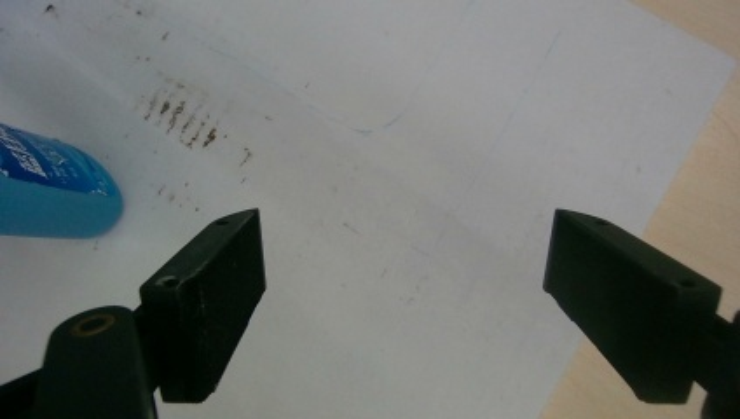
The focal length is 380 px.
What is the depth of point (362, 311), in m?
0.271
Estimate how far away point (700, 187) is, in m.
0.273
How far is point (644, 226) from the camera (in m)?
0.271
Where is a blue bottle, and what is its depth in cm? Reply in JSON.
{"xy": [60, 196], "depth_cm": 23.1}
